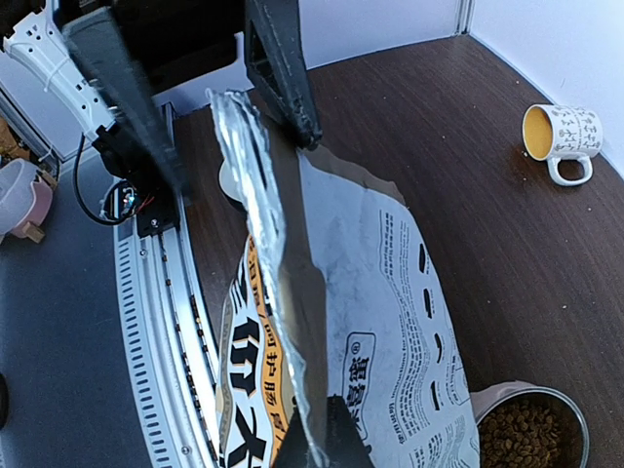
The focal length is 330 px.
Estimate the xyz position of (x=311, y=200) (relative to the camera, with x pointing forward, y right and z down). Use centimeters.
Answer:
(12.2, -0.2, -1.2)

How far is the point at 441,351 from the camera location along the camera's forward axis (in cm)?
17.4

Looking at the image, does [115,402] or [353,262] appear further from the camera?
[115,402]

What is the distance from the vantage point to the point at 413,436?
127 mm

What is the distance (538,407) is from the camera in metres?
0.246

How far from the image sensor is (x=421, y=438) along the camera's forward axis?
0.132 meters

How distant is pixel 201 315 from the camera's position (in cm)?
38.4

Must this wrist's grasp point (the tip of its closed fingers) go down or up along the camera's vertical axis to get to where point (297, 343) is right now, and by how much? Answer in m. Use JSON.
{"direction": "up", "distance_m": 0.028}

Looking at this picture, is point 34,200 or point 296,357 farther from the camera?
point 34,200

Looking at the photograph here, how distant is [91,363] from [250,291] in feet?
1.253

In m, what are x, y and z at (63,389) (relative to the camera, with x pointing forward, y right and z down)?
(0.338, -0.361, 0.225)

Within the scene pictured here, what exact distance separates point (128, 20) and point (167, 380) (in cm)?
37.7

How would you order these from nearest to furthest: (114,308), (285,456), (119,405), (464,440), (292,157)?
1. (285,456)
2. (292,157)
3. (464,440)
4. (119,405)
5. (114,308)

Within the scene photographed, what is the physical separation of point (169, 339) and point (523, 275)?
453mm

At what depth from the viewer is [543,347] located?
315 mm

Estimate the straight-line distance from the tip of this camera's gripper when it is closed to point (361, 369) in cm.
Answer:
3.0

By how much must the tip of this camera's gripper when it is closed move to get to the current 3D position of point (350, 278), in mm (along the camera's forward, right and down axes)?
(42, 12, -36)

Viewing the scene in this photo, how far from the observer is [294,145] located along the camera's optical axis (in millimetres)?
117

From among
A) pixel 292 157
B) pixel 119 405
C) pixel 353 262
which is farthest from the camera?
pixel 119 405

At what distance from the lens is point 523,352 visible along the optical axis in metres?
0.317

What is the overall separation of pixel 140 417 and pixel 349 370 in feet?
1.164

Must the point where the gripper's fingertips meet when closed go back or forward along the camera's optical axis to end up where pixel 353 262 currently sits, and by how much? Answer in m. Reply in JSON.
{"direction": "forward", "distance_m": 0.048}

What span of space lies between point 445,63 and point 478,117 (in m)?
0.170

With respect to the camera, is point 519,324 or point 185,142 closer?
point 519,324

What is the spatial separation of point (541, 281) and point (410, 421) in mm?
333

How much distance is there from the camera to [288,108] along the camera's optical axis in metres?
0.109

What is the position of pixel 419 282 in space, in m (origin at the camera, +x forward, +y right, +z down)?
(0.179, 0.058, 0.028)
